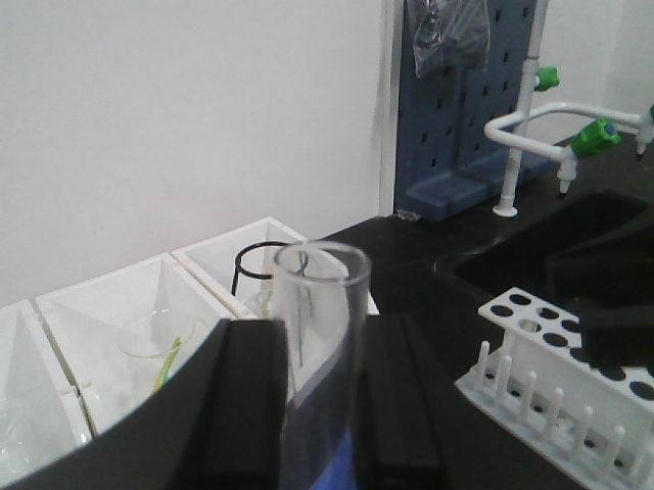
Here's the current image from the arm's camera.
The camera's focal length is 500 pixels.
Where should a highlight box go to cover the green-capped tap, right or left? Right
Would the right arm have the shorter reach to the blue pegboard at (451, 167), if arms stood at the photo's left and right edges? Yes
